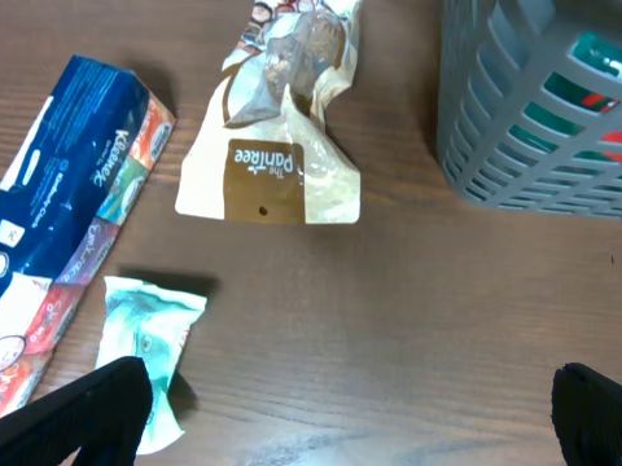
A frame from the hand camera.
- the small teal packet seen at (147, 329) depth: 30.4 cm
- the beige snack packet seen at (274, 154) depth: 33.1 cm
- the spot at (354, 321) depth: 33.6 cm
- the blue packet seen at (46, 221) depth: 30.0 cm
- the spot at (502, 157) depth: 21.2 cm
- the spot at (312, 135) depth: 32.1 cm
